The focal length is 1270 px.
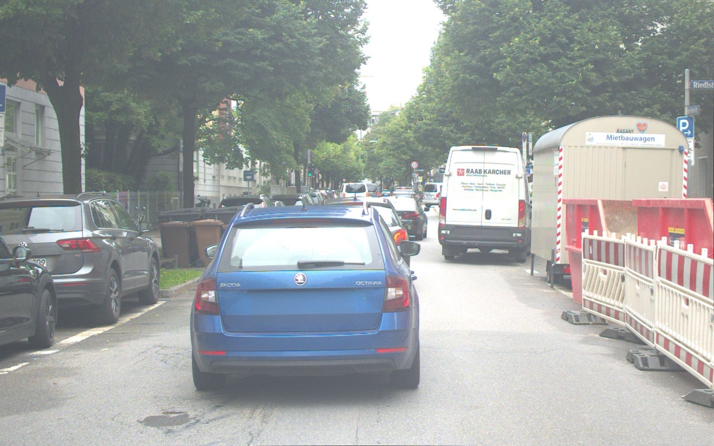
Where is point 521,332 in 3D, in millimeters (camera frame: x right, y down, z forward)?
(1865, 1264, 14238)

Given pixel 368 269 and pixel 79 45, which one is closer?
pixel 368 269

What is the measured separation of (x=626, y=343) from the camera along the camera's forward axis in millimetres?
13412

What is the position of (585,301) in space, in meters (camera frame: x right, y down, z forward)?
(3.38, 1.21, 18.65)

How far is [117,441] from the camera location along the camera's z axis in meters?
8.04

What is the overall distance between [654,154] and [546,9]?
15827 millimetres

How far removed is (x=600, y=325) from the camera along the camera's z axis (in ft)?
49.8

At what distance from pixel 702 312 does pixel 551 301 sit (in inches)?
347

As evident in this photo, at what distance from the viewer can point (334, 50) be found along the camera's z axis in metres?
32.3

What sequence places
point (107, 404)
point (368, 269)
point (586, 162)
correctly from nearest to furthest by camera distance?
point (368, 269) < point (107, 404) < point (586, 162)

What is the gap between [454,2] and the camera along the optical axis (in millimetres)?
36768

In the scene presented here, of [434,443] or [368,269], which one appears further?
[368,269]

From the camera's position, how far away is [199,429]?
27.5 ft

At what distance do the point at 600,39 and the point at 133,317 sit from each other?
1989 centimetres

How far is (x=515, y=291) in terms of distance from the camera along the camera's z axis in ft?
66.6

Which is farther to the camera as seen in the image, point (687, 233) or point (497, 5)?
point (497, 5)

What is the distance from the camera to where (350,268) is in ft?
28.9

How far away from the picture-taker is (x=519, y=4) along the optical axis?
3352cm

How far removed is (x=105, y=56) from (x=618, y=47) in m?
15.4

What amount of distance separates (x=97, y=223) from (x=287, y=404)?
22.5ft

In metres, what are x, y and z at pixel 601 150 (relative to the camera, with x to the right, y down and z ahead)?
(4.08, -1.12, 21.03)

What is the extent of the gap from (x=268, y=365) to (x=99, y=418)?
1238mm

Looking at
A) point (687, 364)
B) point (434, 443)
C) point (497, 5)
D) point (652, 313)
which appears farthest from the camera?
point (497, 5)
